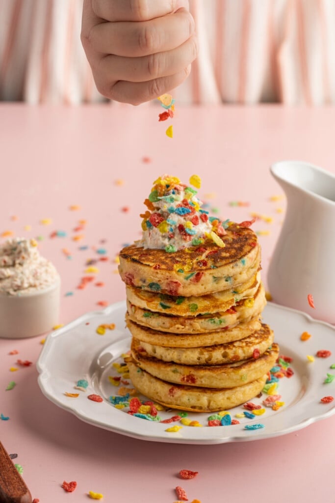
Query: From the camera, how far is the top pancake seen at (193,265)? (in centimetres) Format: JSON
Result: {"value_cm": 76.0}
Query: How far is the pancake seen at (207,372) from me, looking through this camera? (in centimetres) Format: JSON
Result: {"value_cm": 76.3}
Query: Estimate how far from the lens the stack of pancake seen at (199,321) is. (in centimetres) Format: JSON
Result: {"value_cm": 75.7}
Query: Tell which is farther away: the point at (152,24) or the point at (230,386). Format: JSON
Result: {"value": "point at (230,386)"}
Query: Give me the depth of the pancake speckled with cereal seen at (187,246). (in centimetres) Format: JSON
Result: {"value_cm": 78.3}
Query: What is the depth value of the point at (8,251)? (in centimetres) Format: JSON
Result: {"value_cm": 88.6}
